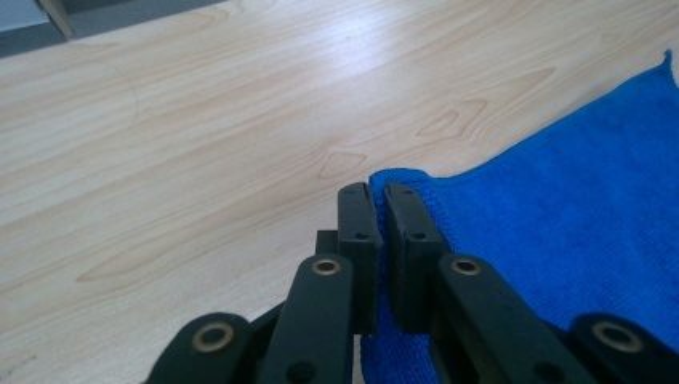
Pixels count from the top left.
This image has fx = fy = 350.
Operator: In this image, which is closer: the spot at (260, 128) or the spot at (84, 220)?
Robot: the spot at (84, 220)
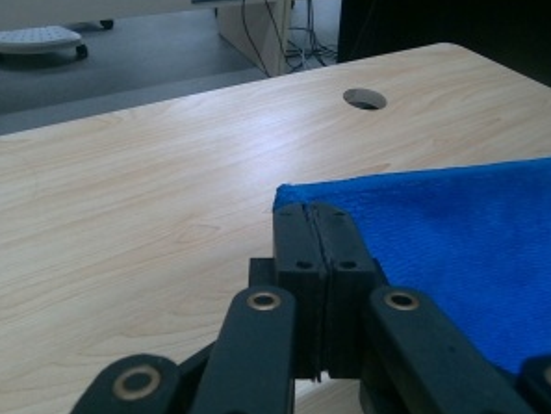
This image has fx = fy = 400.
Operator: In this image, which is closer: the spot at (355, 245) or the spot at (162, 17)?
Robot: the spot at (355, 245)
